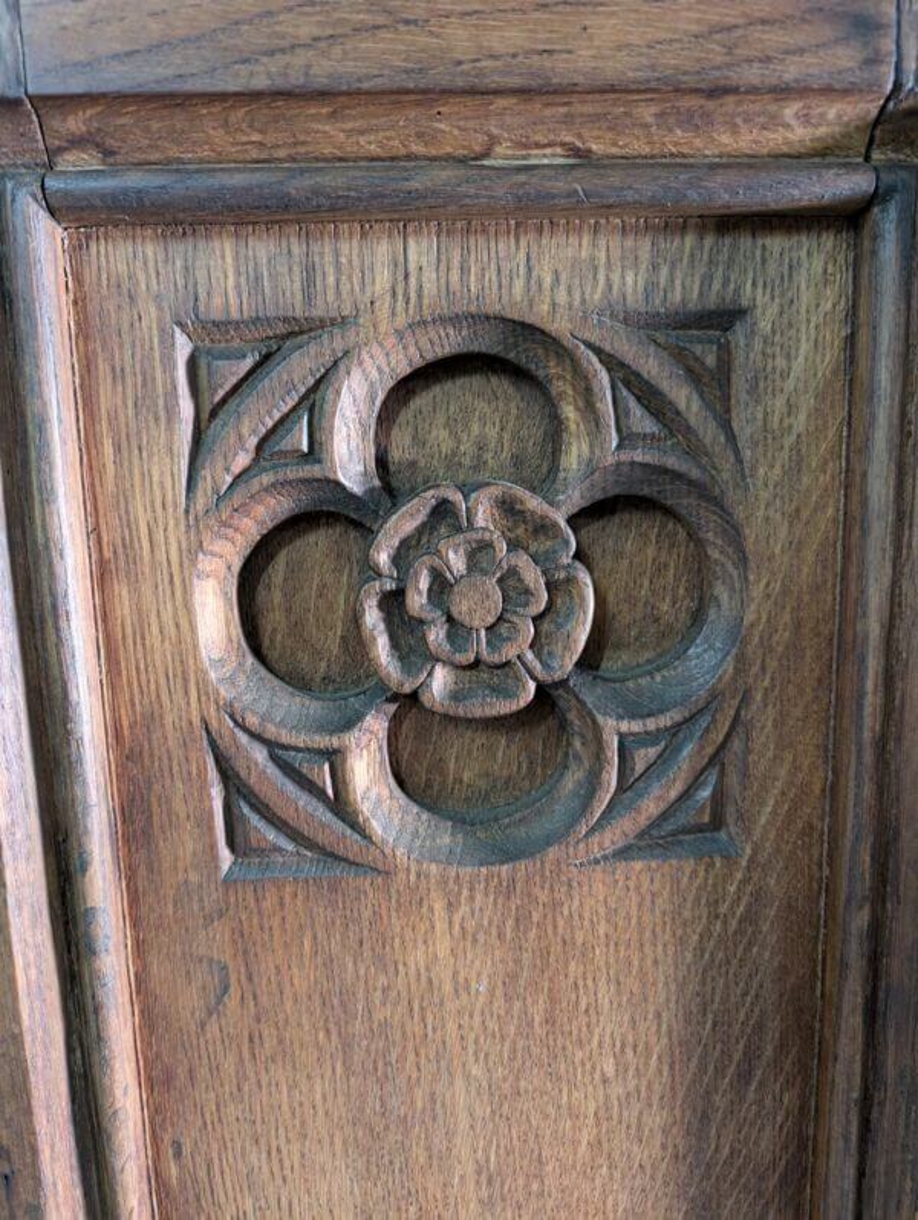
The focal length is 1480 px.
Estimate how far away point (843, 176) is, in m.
0.499
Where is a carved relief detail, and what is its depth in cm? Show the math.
Pixel: (468, 600)
Opposite edges: (193, 329), (716, 853)
Apparent size = sqrt((716 - 193)^2 + (853 - 329)^2) = 740 px
Real size: about 26.8 cm
Depth = focal length * real size / apparent size = 1480 * 26.8 / 740 = 53.6 cm
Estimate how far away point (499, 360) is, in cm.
53.7
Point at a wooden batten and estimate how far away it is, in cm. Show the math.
Pixel: (449, 192)
Opposite edges: (45, 192), (871, 185)
Apparent size = sqrt((871 - 45)^2 + (192 - 185)^2) = 826 px
Real size: about 27.8 cm
Depth = focal length * real size / apparent size = 1480 * 27.8 / 826 = 49.8 cm
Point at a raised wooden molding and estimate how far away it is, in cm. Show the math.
Pixel: (455, 129)
Opposite edges: (45, 129), (871, 123)
Apparent size = sqrt((871 - 45)^2 + (129 - 123)^2) = 826 px
Real size: about 27.4 cm
Depth = focal length * real size / apparent size = 1480 * 27.4 / 826 = 49.1 cm
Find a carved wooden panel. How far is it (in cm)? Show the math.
Pixel: (473, 701)
Opposite edges: (450, 227), (496, 1214)
Apparent size = sqrt((496 - 450)^2 + (1214 - 227)^2) = 988 px
Real size: about 36.4 cm
Depth = focal length * real size / apparent size = 1480 * 36.4 / 988 = 54.5 cm
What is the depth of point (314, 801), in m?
0.547
